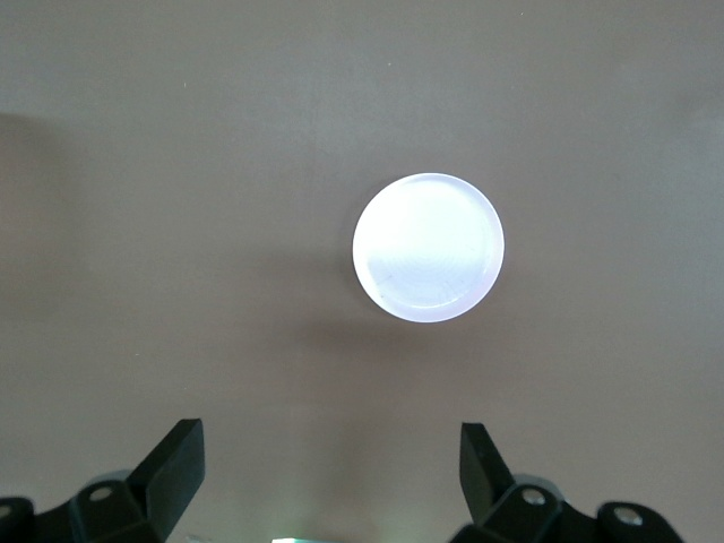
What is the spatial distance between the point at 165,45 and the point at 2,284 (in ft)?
1.211

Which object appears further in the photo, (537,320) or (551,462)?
(551,462)

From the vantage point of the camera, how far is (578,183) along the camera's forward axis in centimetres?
53.2

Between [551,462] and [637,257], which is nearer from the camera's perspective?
[637,257]

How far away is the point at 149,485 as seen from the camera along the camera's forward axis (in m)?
0.113

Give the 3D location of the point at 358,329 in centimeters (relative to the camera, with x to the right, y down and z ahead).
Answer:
(-0.9, 7.3, 57.3)

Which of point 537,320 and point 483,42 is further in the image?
point 537,320

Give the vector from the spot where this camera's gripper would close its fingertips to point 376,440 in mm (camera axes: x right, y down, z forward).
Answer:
(26, 173, 444)

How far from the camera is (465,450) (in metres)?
0.142

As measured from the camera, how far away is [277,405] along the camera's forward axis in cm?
59.6

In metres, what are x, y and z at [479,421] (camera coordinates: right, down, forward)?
(0.157, 0.204, 0.601)

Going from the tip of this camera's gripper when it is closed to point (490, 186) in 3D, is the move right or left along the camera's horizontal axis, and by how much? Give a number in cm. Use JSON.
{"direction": "right", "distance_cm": 16.3}

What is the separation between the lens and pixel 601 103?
512 mm

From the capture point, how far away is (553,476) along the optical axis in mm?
621

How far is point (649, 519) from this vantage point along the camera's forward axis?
0.307 ft

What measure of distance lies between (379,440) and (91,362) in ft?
1.328

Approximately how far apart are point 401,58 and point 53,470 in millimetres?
727

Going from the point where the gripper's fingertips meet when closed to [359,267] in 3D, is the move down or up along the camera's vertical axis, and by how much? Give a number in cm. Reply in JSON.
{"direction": "up", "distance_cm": 6.7}

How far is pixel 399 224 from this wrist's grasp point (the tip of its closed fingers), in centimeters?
39.5

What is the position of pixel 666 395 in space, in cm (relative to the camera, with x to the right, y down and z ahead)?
(41.3, 16.7, 59.3)

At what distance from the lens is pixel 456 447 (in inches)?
24.03

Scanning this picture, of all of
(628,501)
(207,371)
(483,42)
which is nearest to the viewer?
(483,42)

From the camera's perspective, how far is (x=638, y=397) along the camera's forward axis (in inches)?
23.40

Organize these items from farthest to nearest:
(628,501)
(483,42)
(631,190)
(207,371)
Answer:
(628,501)
(207,371)
(631,190)
(483,42)

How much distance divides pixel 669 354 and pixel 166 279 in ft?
2.194

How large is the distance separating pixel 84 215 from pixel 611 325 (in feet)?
2.257

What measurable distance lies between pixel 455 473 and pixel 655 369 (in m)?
0.308
